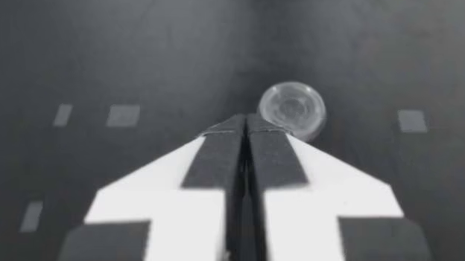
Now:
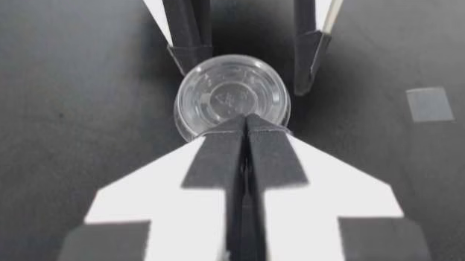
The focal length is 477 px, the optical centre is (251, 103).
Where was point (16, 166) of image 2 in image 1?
[156, 143]
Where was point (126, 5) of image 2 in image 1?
[219, 48]
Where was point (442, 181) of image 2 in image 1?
[416, 167]
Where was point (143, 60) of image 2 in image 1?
[232, 83]
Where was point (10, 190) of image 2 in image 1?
[154, 156]
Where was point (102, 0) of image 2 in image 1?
[204, 43]
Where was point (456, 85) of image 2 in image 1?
[431, 110]
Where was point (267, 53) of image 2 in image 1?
[311, 83]
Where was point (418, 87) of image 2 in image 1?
[406, 110]
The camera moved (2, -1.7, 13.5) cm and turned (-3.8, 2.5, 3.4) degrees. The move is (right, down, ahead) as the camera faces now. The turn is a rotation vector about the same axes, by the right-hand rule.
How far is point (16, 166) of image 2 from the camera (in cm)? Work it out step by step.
In image 1: (156, 143)
Lens distortion: small
Corrected for the turn = (156, 143) rotated by (3.8, -2.5, -3.4) degrees = (136, 118)
Shift in x = 136 - 16 = 120 px
Pixels from centre = 136 - 251 = -115 px
Depth = (focal length · move right - pixels from centre · move ahead) / shift = (477 · 2 - (-115) · 13.5) / 120 = (954 - (-1552.5)) / 120 = 2506.5 / 120 = 20.9 cm
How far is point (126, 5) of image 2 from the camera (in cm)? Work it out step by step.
In image 1: (219, 48)
Lens distortion: small
Corrected for the turn = (219, 48) rotated by (3.8, -2.5, -3.4) degrees = (193, 18)
Shift in x = 193 - 126 = 67 px
Pixels from centre = 193 - 251 = -58 px
Depth = (focal length · move right - pixels from centre · move ahead) / shift = (477 · 2 - (-58) · 13.5) / 67 = (954 - (-783)) / 67 = 1737 / 67 = 25.9 cm
